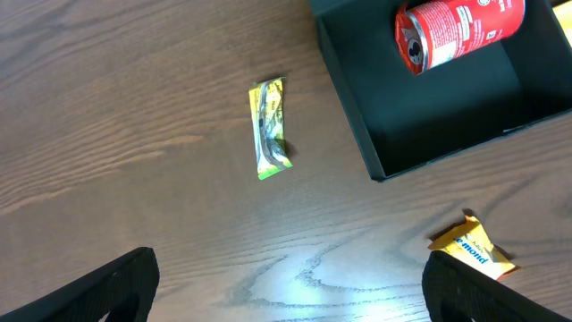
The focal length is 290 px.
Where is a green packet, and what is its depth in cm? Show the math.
Pixel: (273, 161)
Edge pixels: (265, 81), (275, 173)
Apparent span = sqrt((275 - 265)^2 + (173 - 81)^2) = 93 px
Real span ≈ 11.5 cm
Depth = focal length * real span / apparent span = 290 * 11.5 / 93 = 35.9 cm
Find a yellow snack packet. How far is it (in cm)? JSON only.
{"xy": [466, 242], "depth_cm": 31.2}
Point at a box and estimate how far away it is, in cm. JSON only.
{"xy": [422, 116], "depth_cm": 34.7}
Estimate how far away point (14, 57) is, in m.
0.455
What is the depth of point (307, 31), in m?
0.377
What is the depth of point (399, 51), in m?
0.348
